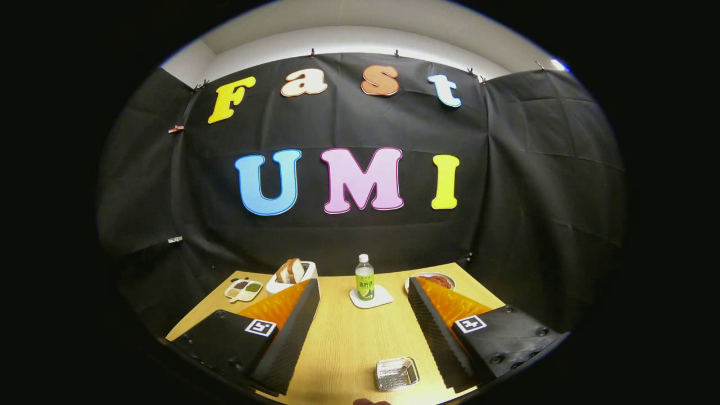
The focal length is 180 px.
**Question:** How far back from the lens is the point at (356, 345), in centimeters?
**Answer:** Roughly 36.1 cm.

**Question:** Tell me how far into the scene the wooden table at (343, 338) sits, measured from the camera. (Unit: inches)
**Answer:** About 15.5 in from the camera.

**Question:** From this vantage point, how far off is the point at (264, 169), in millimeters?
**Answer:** It's about 722 mm away.

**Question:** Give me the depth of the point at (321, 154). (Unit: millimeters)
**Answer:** Somewhere near 739 mm.

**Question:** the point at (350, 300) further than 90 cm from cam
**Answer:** no

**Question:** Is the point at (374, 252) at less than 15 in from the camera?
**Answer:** no

